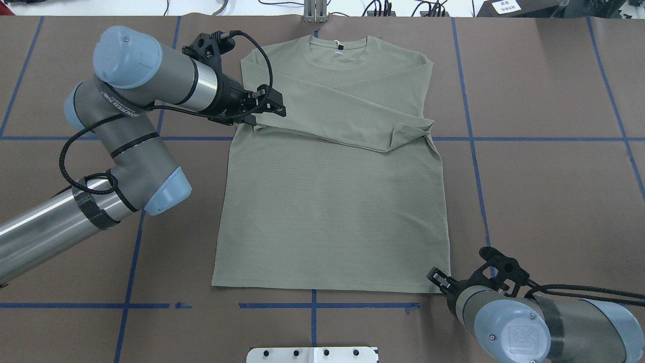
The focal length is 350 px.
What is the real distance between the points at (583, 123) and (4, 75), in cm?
154.8
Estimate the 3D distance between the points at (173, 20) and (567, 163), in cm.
114.2
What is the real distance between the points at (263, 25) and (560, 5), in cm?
95.2
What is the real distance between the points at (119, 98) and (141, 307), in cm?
48.5
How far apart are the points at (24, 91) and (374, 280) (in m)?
1.027
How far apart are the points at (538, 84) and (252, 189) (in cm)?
82.5
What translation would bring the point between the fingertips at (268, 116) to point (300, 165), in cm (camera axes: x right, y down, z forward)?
5.4, 9.4, 14.6
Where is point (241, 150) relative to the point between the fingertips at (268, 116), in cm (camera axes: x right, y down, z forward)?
-9.3, 5.7, 16.0
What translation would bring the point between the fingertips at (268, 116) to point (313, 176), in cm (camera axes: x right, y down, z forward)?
8.8, 12.0, 13.4
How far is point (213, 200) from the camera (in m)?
0.839
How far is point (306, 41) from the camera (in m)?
0.998
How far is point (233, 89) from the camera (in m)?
0.580
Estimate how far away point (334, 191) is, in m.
0.848
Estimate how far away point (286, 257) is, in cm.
79.1
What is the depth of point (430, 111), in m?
0.929
